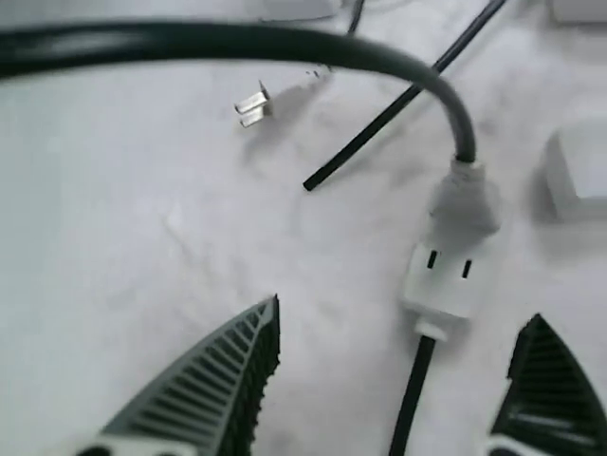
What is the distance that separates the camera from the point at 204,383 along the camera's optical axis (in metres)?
0.091

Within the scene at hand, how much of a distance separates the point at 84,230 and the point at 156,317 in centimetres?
6.7

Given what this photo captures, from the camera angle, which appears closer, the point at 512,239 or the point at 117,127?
the point at 512,239

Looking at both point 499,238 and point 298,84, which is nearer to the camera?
point 499,238

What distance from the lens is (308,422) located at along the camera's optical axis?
0.161m

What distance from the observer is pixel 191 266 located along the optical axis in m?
0.196

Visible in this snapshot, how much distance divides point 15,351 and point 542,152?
0.260 meters

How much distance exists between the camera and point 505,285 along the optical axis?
15.0 cm

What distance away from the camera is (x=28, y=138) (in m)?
0.259

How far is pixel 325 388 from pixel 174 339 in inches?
2.79

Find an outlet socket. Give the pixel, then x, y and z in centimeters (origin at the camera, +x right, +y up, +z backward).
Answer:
(445,279), at (5.2, -2.0, -14.8)

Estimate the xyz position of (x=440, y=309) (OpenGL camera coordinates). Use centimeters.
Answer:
(5.0, -2.9, -14.6)

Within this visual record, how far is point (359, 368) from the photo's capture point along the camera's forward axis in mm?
160

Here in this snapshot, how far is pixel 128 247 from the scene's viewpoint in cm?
21.2

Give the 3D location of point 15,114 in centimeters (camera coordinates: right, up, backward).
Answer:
(-17.3, 6.7, -26.9)

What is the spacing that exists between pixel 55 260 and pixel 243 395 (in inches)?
7.03

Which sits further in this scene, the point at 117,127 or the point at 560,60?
the point at 117,127

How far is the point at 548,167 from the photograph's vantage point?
0.142 meters
